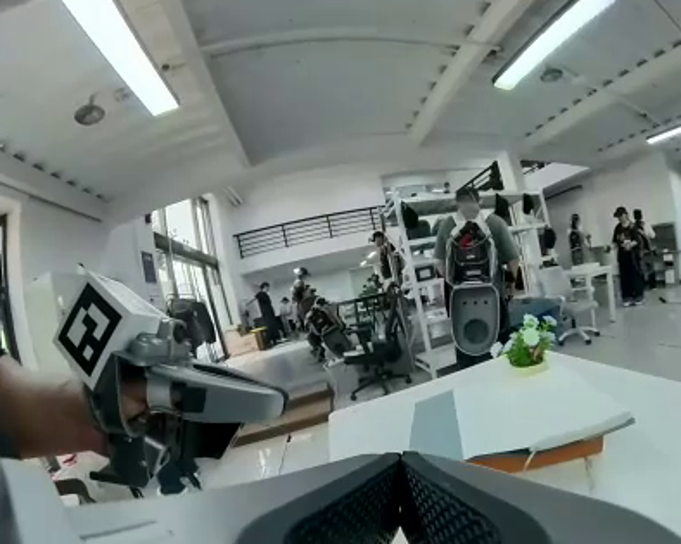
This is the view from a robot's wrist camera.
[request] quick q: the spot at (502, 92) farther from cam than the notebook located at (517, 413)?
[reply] Yes
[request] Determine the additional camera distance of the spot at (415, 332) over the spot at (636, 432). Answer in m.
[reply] 2.61 m
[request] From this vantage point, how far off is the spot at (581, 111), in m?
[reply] 2.27 m
